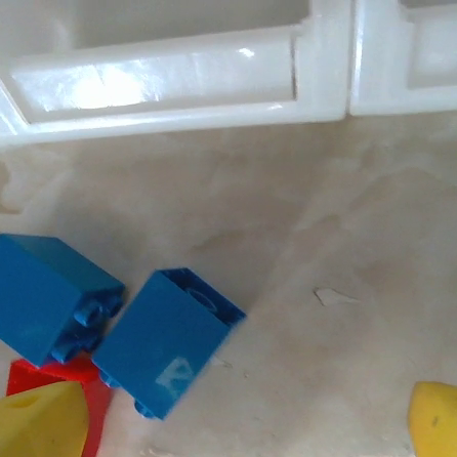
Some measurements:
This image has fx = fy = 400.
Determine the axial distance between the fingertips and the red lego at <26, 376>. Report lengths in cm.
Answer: Around 4.4cm to go.
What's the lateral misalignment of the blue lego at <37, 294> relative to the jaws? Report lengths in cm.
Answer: From here, 7.2cm to the left.
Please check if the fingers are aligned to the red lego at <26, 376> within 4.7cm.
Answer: No.
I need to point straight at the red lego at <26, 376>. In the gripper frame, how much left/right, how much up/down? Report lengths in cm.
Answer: It's 8.1cm to the left and 3.3cm down.
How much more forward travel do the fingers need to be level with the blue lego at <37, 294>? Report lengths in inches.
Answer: Approx. 1.9in.
